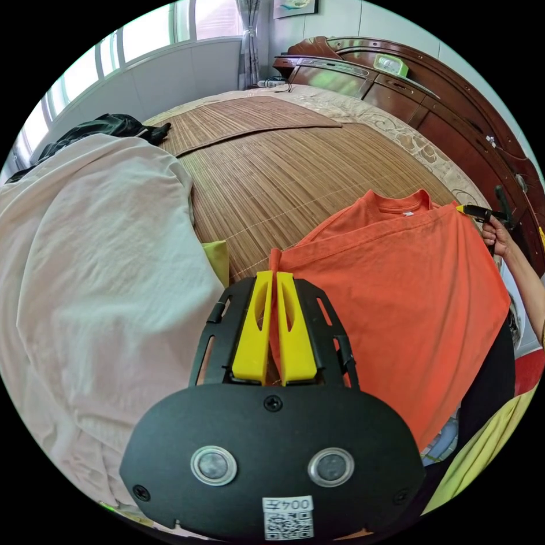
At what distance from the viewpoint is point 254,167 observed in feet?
0.928

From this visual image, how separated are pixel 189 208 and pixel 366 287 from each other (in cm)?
27.8

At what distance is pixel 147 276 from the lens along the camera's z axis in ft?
0.418

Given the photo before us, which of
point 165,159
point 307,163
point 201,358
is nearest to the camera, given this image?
point 201,358

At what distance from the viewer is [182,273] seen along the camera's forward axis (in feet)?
0.464

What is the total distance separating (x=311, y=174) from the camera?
28.0cm

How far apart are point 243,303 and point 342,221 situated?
199mm

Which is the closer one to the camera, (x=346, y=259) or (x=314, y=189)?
(x=346, y=259)

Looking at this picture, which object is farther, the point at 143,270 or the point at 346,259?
the point at 346,259

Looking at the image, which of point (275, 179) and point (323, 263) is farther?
point (275, 179)

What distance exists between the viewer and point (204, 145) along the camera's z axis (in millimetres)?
315

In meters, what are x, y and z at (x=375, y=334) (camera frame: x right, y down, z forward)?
(0.120, 0.071, 0.158)

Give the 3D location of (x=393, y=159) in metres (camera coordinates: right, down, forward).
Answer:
(0.381, -0.359, 0.356)

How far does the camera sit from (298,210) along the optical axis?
241mm

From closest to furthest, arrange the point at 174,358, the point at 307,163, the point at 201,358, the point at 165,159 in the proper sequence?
the point at 201,358
the point at 174,358
the point at 165,159
the point at 307,163

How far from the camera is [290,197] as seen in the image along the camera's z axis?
251 mm

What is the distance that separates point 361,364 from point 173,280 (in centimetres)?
21.1

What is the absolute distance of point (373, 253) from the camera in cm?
19.9

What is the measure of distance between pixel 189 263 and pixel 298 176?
0.249 meters

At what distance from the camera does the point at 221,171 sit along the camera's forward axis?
0.275 meters

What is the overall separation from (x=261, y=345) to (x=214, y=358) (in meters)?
0.022

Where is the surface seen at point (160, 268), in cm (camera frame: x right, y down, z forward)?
(-11.1, -0.5, 13.9)
